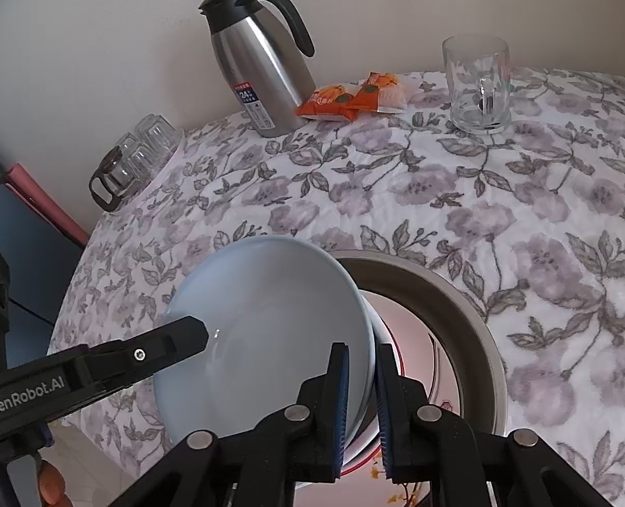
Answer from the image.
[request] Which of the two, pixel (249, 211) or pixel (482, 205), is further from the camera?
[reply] pixel (249, 211)
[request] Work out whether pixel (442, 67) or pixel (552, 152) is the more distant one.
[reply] pixel (442, 67)
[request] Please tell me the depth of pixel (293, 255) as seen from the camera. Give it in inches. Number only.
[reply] 5.9
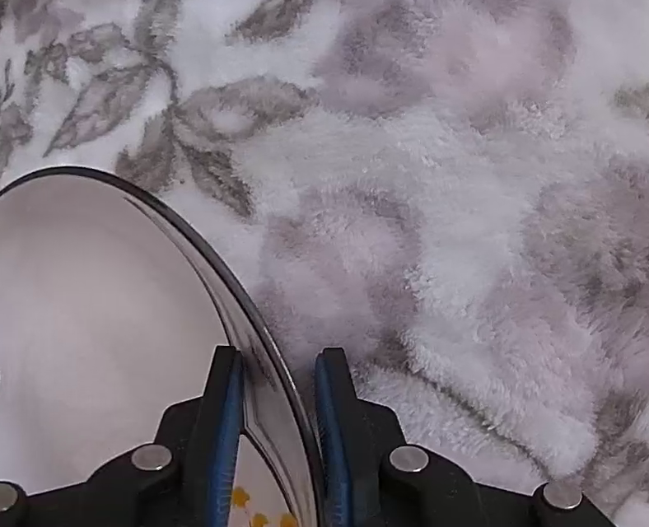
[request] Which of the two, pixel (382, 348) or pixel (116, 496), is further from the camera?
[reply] pixel (382, 348)
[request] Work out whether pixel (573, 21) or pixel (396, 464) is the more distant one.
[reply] pixel (573, 21)
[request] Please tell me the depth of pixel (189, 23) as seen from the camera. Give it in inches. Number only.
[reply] 5.7
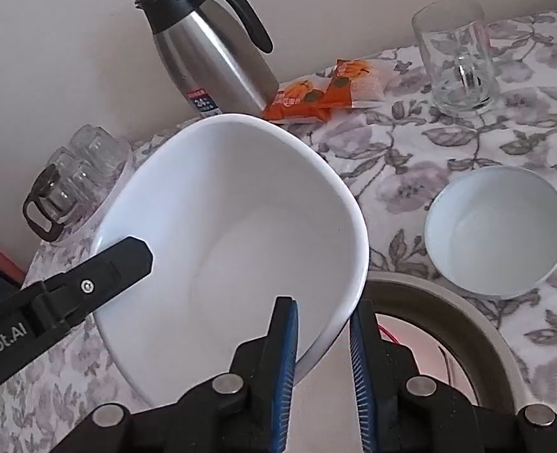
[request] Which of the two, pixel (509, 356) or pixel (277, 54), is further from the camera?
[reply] pixel (277, 54)
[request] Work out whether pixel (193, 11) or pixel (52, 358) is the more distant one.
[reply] pixel (52, 358)
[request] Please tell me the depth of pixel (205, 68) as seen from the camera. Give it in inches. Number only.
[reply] 19.1
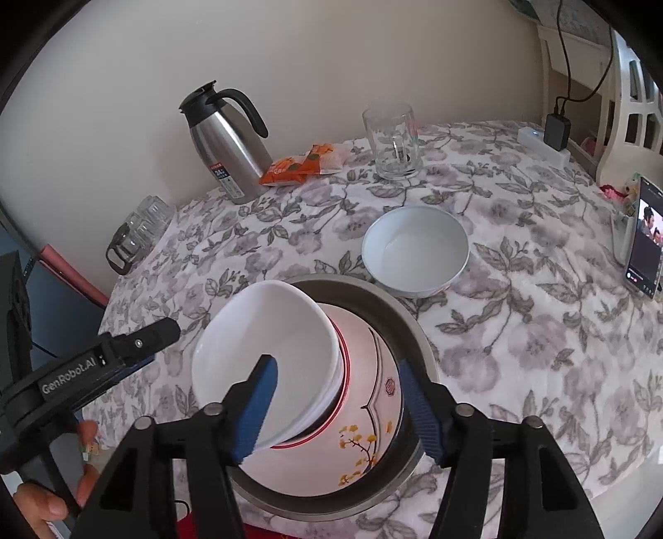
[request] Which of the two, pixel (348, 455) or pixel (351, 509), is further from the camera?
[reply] pixel (348, 455)
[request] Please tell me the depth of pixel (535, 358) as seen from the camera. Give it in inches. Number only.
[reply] 7.6
